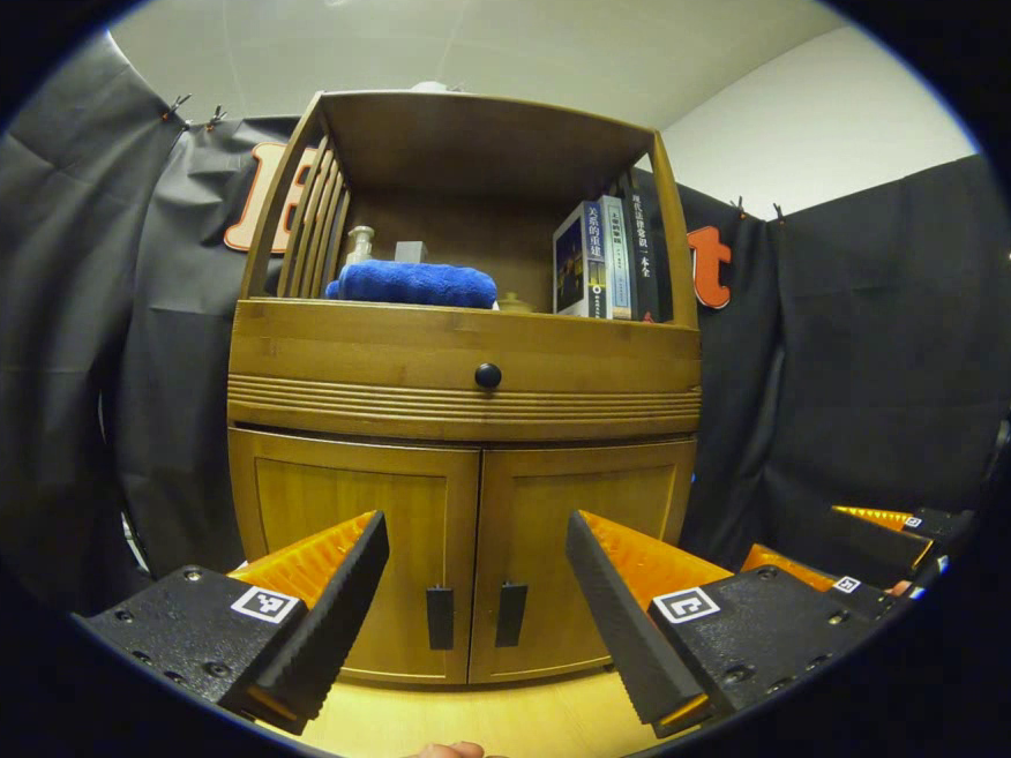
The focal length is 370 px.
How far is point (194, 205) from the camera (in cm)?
55.8
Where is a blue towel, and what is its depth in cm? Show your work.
Pixel: (412, 283)
Edge pixels: (338, 278), (496, 288)
Apparent span = sqrt((496 - 338)^2 + (288 - 278)^2) = 158 px
True span ≈ 17.2 cm
Depth = focal length * true span / apparent span = 370 * 17.2 / 158 = 40.3 cm
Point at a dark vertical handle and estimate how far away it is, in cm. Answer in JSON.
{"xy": [514, 592], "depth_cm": 33.7}
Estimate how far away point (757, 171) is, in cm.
91.3
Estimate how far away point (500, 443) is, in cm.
35.1
